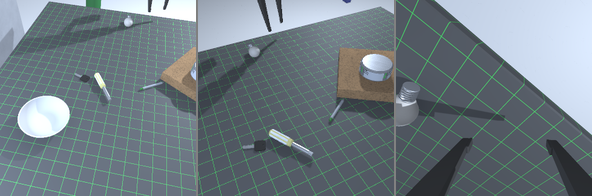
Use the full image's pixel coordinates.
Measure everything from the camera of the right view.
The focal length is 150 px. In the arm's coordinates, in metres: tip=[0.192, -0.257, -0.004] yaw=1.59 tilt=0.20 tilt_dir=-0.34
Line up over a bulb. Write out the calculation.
Bulb: at (402, 105)
Where the gripper would land: (512, 116)
Gap right in the image: about -0.116 m
Gap up in the image: about 0.024 m
Image right, in the arm's axes = (cos(yaw), sin(yaw)) = (cos(1.59), sin(1.59)) = (-0.019, 1.000)
Image up, in the arm's axes = (-sin(yaw), cos(yaw)) = (-1.000, -0.019)
Move = gap right * image right + gap up * image up = -0.116 * (-0.019, 1.000) + 0.024 * (-1.000, -0.019) = (-0.022, -0.116) m
Target = tip + move = (0.192, -0.257) + (-0.022, -0.116) = (0.170, -0.373) m
Distance to move = sqrt((-0.022)^2 + (-0.116)^2) = 0.118 m
Lined up to begin with (within 0.02 m)? 0.118 >= 0.02, so no
